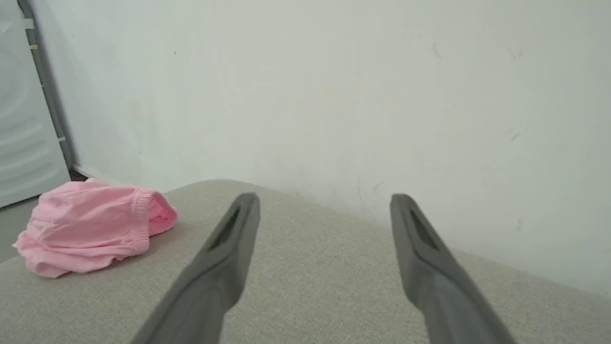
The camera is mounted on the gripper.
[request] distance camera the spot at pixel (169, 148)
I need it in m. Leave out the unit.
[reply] 1.029
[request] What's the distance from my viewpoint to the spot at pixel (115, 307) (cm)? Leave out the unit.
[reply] 33.9
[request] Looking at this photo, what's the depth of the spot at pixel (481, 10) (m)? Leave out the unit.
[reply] 0.402
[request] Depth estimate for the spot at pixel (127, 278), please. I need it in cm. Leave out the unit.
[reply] 37.9
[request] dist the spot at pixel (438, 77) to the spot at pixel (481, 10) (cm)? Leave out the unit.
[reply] 9.8
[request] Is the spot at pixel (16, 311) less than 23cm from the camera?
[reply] no
